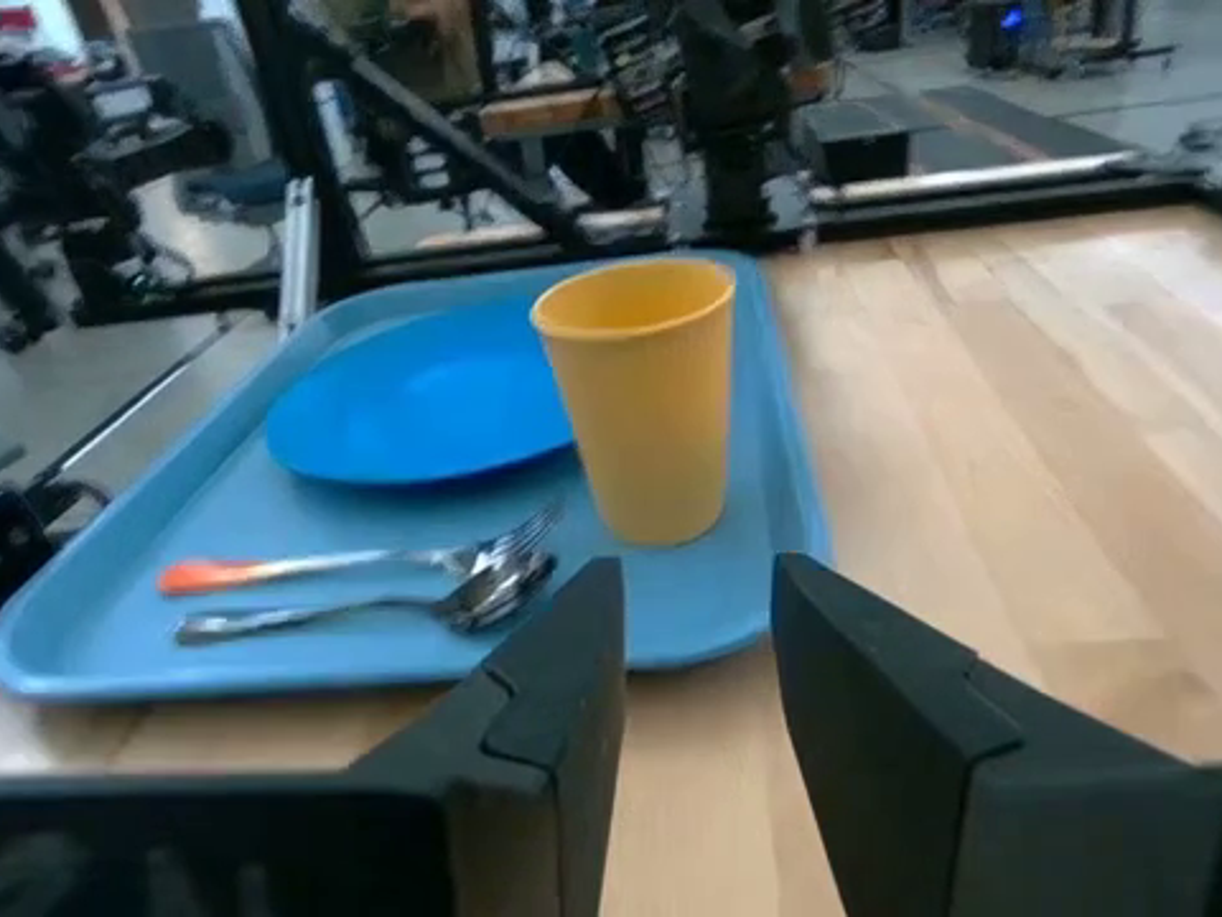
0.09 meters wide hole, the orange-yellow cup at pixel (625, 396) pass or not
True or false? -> True
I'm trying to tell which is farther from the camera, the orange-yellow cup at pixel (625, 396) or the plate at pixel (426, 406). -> The plate
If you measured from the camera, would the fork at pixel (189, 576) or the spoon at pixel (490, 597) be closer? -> The spoon
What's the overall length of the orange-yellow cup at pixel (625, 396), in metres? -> 0.122 meters
